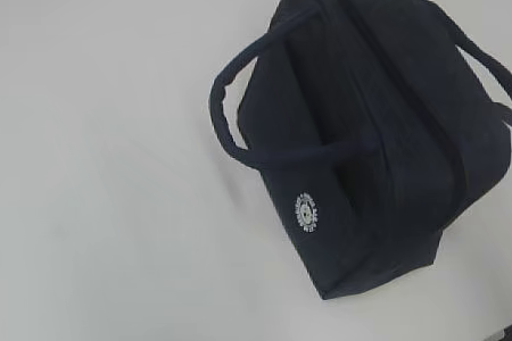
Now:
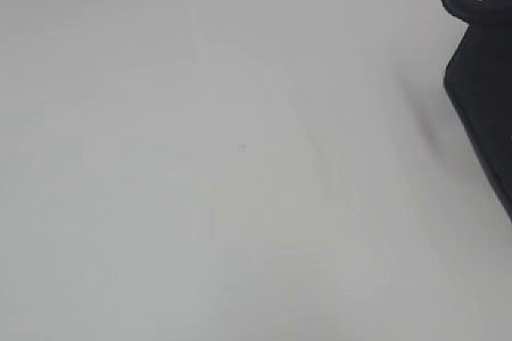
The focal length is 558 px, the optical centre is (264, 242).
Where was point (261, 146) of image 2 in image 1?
[88, 232]
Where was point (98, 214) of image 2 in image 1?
out of view
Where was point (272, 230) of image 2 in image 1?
[119, 324]
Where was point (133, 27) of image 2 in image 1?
out of view
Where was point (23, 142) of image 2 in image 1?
out of view
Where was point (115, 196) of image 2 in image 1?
out of view
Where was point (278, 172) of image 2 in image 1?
[111, 259]
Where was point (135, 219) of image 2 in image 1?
out of view
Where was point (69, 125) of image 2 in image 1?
out of view
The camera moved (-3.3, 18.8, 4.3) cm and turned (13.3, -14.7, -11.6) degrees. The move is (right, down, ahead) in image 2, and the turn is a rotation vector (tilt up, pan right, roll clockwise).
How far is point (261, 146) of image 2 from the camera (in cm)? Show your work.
In image 1: (88, 232)
Lens distortion: small
Without the rotation = (88, 232) rotated by (-13.3, 14.7, 11.6) degrees = (227, 340)
Shift in y = 340 − 146 = 194 px
Pixels from centre = 340 − 242 = 98 px
Depth = (focal length × move down − pixels from centre × move ahead) / shift = (558 × 18.8 − 98 × 4.3) / 194 = (10490.4 − 421.4) / 194 = 10069 / 194 = 51.9 cm
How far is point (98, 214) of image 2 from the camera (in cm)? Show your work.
In image 1: out of view, so can't triangulate
Depth by eye ≈ 47.6 cm
